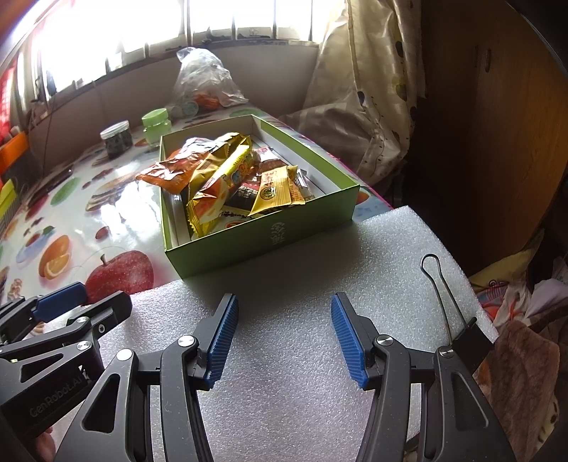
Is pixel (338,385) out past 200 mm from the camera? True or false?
false
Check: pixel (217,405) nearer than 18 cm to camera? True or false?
true
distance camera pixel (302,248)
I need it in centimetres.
15.7 cm
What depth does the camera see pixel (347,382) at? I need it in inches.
3.7 in
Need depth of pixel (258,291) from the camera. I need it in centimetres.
13.4 cm
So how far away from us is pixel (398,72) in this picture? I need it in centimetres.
40.5 cm
